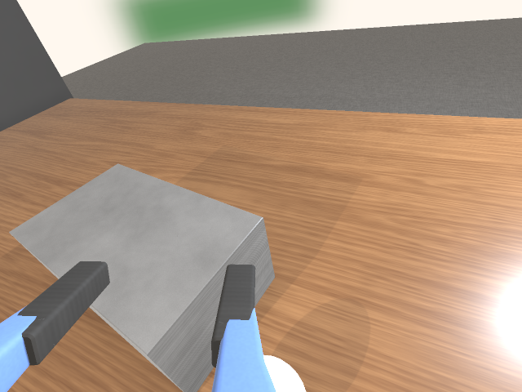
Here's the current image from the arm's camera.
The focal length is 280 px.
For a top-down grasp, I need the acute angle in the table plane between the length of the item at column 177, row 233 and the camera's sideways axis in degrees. About 34°.
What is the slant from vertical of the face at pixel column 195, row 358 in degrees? About 0°.
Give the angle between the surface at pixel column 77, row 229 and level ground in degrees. About 0°.
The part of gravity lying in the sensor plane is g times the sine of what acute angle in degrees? About 50°.
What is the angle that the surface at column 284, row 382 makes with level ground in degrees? About 36°.
